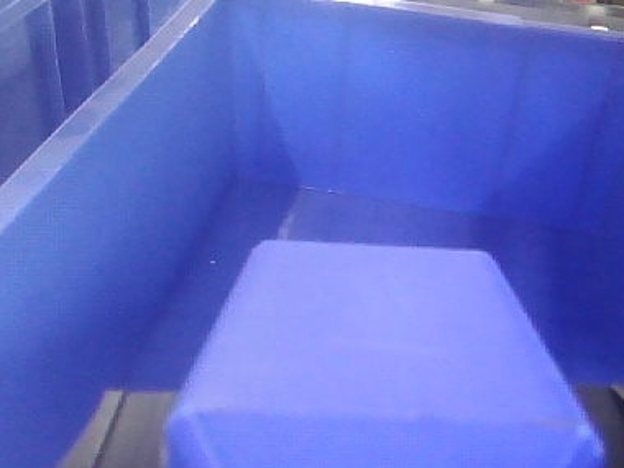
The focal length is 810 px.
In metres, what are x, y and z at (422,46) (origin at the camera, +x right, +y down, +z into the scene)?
(0.083, -0.140, 0.599)

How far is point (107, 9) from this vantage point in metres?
0.714

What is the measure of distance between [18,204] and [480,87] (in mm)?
361

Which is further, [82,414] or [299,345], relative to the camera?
[82,414]

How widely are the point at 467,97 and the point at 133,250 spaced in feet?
0.911

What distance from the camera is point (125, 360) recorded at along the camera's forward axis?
497 mm

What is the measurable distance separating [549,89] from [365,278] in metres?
0.536

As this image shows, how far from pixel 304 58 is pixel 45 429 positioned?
1.101ft

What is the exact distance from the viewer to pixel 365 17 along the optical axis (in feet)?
1.960

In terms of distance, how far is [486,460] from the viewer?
0.223 feet

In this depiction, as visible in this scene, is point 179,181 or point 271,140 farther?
point 271,140

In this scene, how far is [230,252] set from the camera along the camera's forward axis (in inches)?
23.73

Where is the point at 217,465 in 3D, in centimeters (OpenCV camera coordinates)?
(-0.8, 1.9, 6.7)

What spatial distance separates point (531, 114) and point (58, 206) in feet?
1.193

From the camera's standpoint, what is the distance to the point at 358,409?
0.237 ft

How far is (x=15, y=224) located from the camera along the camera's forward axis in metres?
0.365

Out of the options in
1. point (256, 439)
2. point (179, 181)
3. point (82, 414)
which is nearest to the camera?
point (256, 439)

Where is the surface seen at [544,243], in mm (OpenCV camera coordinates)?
(182, 8, 628)

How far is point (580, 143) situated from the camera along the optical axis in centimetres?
61.0

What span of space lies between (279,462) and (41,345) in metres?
0.357

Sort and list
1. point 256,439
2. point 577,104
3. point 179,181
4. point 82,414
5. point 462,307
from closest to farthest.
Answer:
1. point 256,439
2. point 462,307
3. point 82,414
4. point 179,181
5. point 577,104

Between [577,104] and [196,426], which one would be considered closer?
[196,426]

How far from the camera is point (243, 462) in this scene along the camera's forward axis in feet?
0.219
